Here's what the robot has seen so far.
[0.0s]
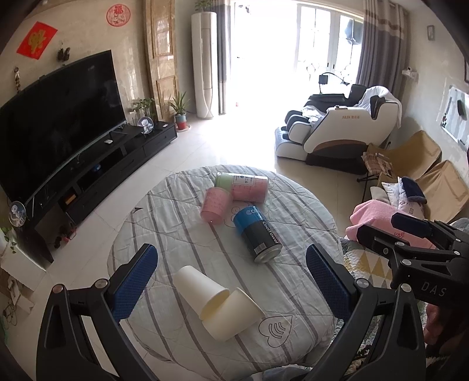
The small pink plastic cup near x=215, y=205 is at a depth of 0.4 m.
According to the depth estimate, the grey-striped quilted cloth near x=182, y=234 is 0.4 m from the camera.
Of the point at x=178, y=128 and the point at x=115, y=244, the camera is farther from the point at x=178, y=128.
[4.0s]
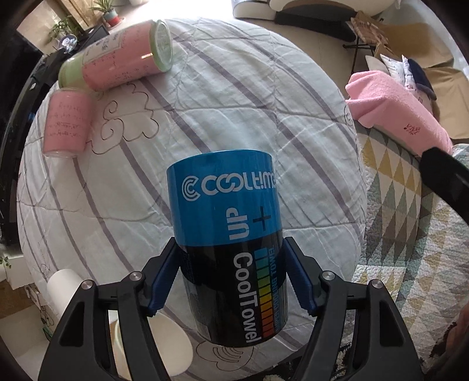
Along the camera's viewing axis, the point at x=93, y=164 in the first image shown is 1.2 m out.
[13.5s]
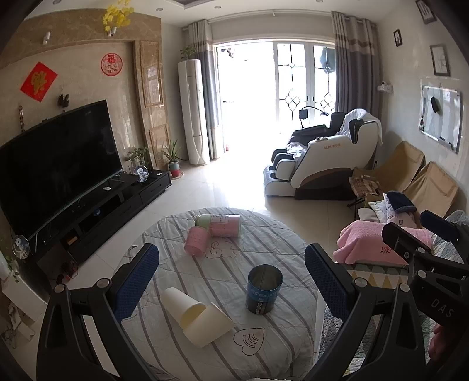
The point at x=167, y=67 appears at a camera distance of 2.1 m.
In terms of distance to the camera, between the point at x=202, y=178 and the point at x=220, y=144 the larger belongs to the point at x=220, y=144.
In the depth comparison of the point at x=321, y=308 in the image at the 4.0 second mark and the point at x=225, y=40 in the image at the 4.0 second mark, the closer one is the point at x=321, y=308 in the image at the 4.0 second mark.
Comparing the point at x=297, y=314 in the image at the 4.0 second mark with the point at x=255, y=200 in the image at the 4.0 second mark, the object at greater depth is the point at x=297, y=314 in the image at the 4.0 second mark.
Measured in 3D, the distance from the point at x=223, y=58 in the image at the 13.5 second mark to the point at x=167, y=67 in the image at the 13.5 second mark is 1.2 m.
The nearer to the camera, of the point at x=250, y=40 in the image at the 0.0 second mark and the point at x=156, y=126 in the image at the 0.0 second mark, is the point at x=156, y=126 in the image at the 0.0 second mark.
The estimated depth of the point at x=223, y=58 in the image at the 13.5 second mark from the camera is 2.7 m.
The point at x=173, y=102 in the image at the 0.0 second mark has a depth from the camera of 2.2 m.
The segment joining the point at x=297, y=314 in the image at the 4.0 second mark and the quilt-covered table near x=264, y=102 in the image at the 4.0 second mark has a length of 0.2 m.
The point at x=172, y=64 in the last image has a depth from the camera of 2.2 m.
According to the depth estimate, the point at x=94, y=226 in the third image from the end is 1.2 m from the camera.
